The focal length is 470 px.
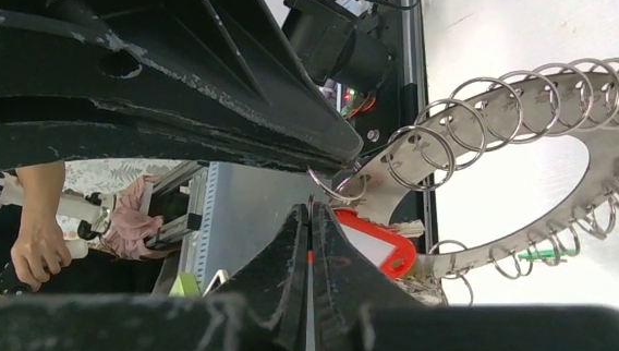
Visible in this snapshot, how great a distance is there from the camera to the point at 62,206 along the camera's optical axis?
1017 mm

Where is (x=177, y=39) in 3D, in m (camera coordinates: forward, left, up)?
(0.133, 0.038, 0.039)

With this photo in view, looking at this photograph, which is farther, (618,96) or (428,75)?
(428,75)

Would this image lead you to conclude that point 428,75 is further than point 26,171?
No

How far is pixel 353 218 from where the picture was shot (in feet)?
0.55

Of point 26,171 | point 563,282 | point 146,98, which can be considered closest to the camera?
point 146,98

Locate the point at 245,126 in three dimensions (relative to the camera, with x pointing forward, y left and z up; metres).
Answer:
(0.135, 0.018, 0.014)

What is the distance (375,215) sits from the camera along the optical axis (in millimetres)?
172

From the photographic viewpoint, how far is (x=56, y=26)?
0.10m

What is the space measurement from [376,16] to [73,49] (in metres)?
0.50

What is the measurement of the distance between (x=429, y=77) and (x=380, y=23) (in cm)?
11.5

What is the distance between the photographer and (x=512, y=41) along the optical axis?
1.322 ft

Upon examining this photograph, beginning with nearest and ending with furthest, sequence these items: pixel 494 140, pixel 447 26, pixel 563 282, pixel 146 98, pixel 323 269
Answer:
pixel 323 269 → pixel 146 98 → pixel 494 140 → pixel 563 282 → pixel 447 26

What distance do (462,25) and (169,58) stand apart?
39.8cm

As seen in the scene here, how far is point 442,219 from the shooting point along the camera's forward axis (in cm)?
41.6

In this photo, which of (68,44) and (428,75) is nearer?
(68,44)

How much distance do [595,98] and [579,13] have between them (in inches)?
10.05

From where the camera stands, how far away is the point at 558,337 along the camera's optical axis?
0.03 m

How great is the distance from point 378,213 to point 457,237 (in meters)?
0.25

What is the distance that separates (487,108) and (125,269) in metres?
1.10

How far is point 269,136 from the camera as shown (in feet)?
0.46

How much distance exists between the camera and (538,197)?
1.144 ft

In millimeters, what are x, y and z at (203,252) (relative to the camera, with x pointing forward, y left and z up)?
(817, 183, -131)
